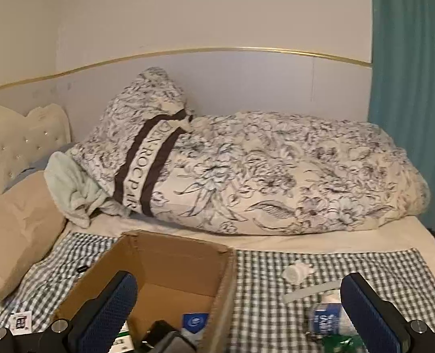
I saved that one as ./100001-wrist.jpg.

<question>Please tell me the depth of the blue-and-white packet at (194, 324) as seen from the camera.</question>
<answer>39.1 centimeters</answer>
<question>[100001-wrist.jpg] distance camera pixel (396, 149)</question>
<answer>80.3 centimeters</answer>
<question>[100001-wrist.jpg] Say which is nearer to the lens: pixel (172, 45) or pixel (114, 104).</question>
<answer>Pixel (114, 104)</answer>
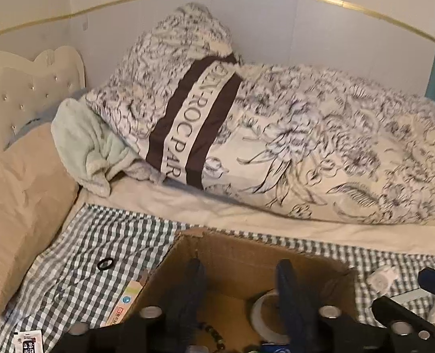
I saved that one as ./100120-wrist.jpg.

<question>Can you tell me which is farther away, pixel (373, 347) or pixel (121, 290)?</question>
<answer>Pixel (121, 290)</answer>
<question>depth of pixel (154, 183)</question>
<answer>65.6 centimeters</answer>
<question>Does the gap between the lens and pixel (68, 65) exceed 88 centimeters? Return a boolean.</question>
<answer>True</answer>
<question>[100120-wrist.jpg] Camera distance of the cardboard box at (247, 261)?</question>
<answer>31.4 centimeters</answer>
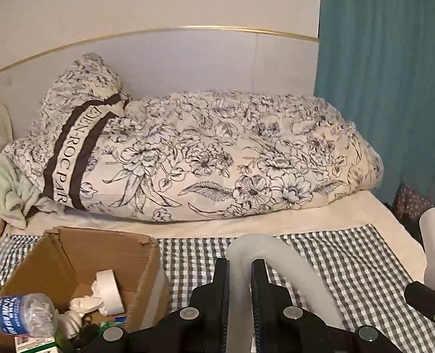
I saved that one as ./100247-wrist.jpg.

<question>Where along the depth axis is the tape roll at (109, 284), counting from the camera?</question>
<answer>35.1 centimeters</answer>
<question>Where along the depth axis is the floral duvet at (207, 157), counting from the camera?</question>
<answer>65.1 centimeters</answer>
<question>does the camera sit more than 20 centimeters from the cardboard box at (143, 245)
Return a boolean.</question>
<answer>True</answer>
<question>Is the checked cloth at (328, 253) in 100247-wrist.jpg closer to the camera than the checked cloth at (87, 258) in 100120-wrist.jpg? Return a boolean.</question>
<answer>False</answer>
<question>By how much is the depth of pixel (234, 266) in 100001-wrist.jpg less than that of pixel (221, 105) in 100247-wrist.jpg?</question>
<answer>43.4 centimeters</answer>
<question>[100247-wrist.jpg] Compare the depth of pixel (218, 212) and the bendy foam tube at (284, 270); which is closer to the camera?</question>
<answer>The bendy foam tube at (284, 270)</answer>
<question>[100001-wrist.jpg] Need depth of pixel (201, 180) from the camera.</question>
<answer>67.9 centimeters</answer>
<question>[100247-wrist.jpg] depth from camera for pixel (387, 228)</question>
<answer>57.7 centimeters</answer>
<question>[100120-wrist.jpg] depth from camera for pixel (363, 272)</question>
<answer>40.8 centimeters</answer>
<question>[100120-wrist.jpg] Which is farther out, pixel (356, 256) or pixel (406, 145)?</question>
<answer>Pixel (406, 145)</answer>
